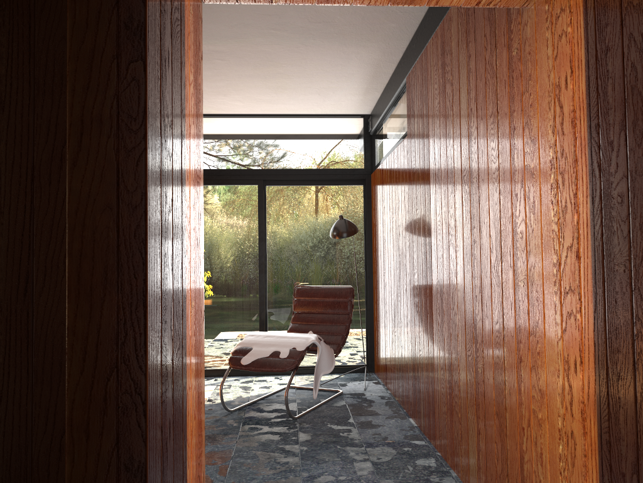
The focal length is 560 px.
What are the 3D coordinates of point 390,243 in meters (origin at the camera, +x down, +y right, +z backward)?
(0.01, 0.57, -4.56)

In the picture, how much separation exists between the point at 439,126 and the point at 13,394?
2383 millimetres

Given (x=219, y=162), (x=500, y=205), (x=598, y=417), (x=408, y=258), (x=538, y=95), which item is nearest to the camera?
(x=598, y=417)

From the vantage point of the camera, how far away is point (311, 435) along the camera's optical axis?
3518 mm

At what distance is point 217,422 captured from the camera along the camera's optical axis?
12.6 feet

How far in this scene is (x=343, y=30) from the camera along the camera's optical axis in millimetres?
3585

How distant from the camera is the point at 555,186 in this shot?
175 centimetres

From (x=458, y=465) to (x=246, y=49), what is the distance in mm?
2949

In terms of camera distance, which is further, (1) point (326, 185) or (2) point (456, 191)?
(1) point (326, 185)

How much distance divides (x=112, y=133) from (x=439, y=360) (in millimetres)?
2469

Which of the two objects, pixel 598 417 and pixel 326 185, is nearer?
pixel 598 417

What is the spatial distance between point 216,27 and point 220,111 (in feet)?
6.34

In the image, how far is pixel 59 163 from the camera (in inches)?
65.1

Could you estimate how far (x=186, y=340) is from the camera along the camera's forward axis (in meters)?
1.48

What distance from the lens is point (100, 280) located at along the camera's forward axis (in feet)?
3.49

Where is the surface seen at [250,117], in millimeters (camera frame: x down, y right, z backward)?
(-1236, -704, -5551)

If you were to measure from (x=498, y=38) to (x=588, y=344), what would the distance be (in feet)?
4.14

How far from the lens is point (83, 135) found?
107 centimetres

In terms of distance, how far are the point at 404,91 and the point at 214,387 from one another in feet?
9.80

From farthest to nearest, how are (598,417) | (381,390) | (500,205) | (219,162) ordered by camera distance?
(219,162), (381,390), (500,205), (598,417)

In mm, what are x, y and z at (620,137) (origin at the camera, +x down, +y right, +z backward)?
(-263, 756, -1411)

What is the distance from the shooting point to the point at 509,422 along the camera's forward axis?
2143mm

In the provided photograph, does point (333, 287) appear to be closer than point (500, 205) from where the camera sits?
No
